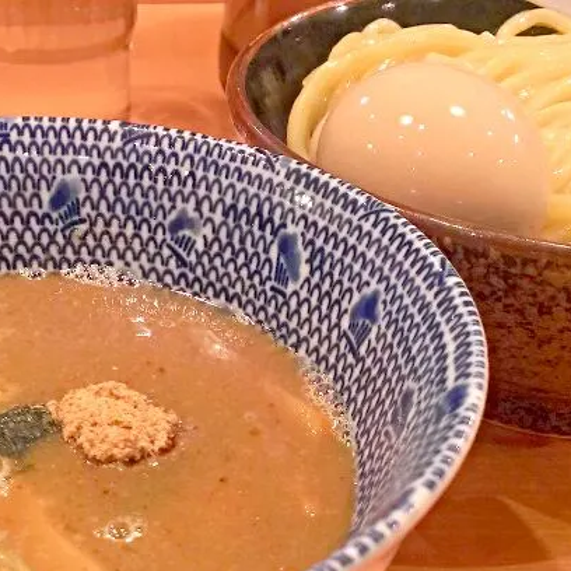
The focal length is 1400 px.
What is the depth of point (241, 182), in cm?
28.8
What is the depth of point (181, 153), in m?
0.29
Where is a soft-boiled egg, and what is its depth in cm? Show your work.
Location: (441, 147)
Endpoints: (329, 111), (547, 184)
Size in the image = sqrt((547 - 329)**2 + (184 - 111)**2) = 230 px
Actual size ~ 5.0 cm
Depth = focal length * actual size / size in the image = 1400 * 5.0 / 230 = 30.4 cm
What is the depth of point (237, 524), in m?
0.26
